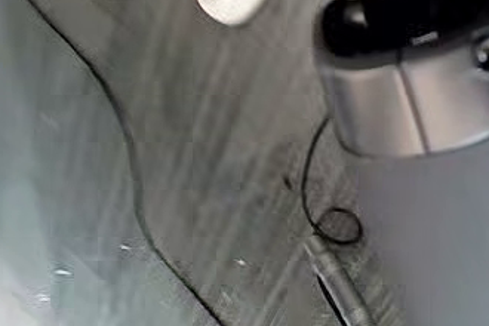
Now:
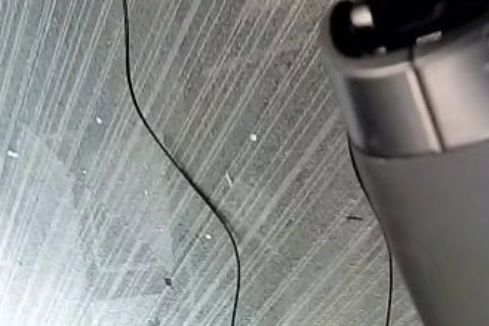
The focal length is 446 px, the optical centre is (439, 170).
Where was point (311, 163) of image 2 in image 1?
[288, 283]
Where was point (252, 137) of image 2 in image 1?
[239, 261]
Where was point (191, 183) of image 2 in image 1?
[198, 298]
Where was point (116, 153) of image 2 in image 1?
[138, 273]
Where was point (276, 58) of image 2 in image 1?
[250, 200]
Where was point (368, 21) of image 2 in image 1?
on the gripper
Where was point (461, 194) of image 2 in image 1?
moved
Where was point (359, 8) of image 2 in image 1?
on the gripper
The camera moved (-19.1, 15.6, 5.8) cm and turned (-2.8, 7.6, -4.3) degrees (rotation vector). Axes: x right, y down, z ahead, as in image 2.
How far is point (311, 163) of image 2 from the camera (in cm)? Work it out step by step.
In image 1: (288, 283)
Lens distortion: small
Corrected for the turn = (288, 283) rotated by (2.8, -7.6, 4.3) degrees = (213, 251)
Parallax in x = 213 − 311 = -98 px
Pixels from centre = 213 − 439 = -226 px
Depth = (focal length × move right − pixels from centre × move ahead) / parallax = (446 × (-19.1) − (-226) × 5.8) / (-98) = (-8518.6 − (-1310.8)) / (-98) = -7207.8 / (-98) = 73.5 cm
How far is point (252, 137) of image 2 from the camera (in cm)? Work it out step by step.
In image 1: (239, 261)
Lens distortion: small
Corrected for the turn = (239, 261) rotated by (2.8, -7.6, 4.3) degrees = (159, 226)
Parallax in x = 159 − 252 = -93 px
Pixels from centre = 159 − 439 = -280 px
Depth = (focal length × move right − pixels from centre × move ahead) / parallax = (446 × (-19.1) − (-280) × 5.8) / (-93) = (-8518.6 − (-1624)) / (-93) = -6894.6 / (-93) = 74.1 cm
